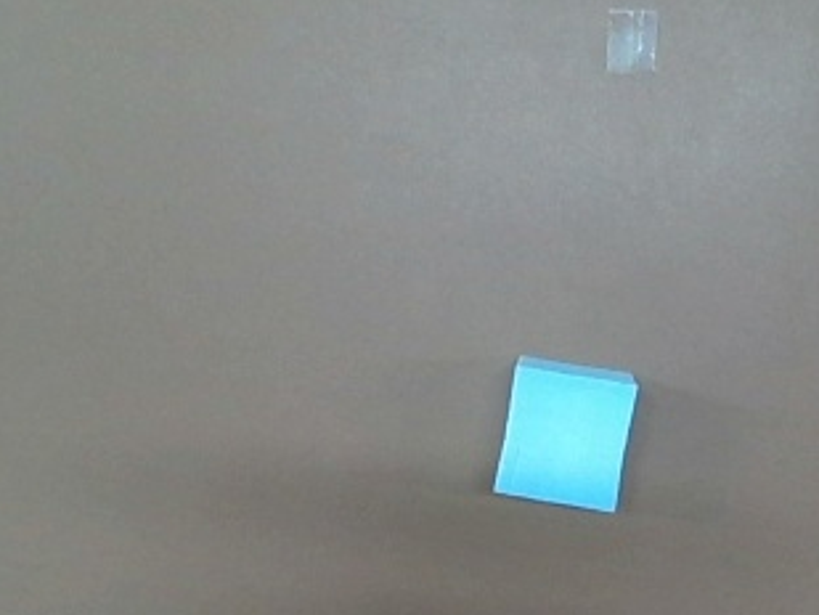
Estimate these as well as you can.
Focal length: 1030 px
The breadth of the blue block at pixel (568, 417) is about 2.2 inches.
